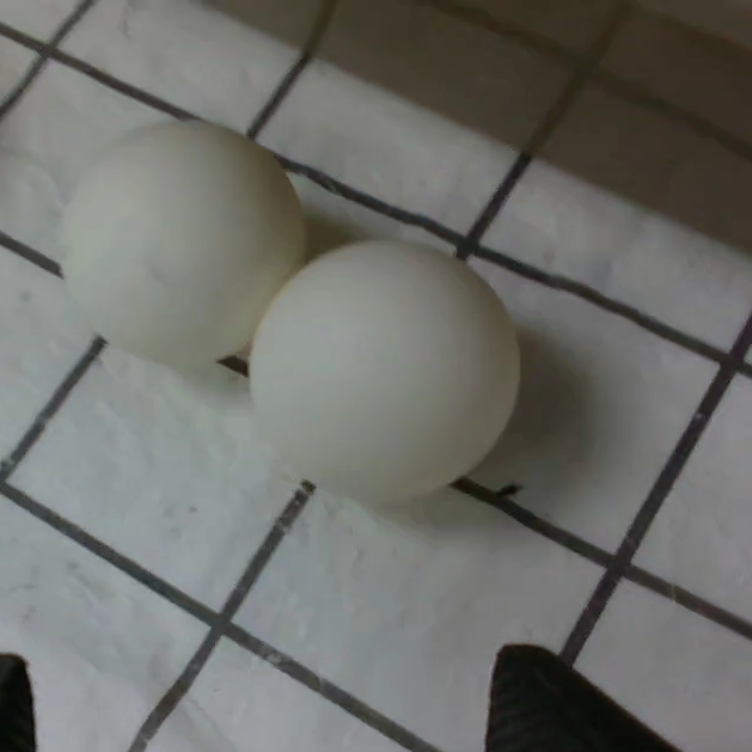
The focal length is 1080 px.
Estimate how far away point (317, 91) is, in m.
0.21
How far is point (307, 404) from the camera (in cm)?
15.9
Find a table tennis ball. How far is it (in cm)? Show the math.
Pixel: (183, 213)
Edges: (110, 341), (247, 139)
Size in pixels = √((247 − 110)² + (341 − 139)²) = 244 px
Actual size ≈ 3.8 cm
Distance = focal length × actual size ÷ size in pixels = 1080 × 3.8 ÷ 244 = 16.8 cm
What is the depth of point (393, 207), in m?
0.20
